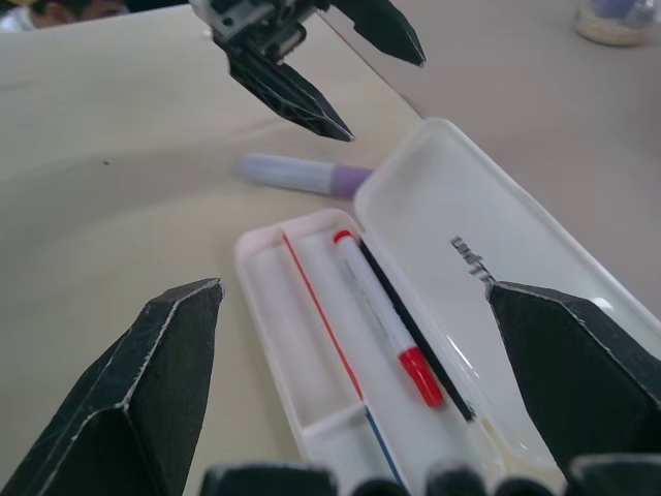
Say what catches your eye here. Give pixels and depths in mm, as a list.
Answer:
- thin red pen (328,329): 250 mm
- tray (271,271): 276 mm
- red marker (382,321): 248 mm

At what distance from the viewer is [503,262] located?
0.712ft

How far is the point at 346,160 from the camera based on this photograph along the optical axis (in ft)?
1.15

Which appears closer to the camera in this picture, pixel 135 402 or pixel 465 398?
pixel 135 402

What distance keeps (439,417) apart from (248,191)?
21.1 cm

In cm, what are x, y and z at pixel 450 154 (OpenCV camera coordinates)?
(7.5, -5.7, 24.7)

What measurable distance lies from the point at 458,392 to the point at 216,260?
173mm

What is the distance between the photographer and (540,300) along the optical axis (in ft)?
0.26

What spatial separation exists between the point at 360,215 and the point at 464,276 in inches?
3.43

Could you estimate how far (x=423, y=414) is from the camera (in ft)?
0.72

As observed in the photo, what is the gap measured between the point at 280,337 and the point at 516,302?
178 millimetres

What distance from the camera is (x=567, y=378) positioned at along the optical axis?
7.2cm

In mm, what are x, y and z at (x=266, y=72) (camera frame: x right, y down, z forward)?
(-33, -96, 223)

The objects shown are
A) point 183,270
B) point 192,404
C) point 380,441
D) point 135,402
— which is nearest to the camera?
point 135,402

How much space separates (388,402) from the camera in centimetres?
22.4

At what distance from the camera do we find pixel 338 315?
0.841 ft

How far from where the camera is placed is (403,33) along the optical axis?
21.9cm

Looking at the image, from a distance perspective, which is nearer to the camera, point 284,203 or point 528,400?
point 528,400
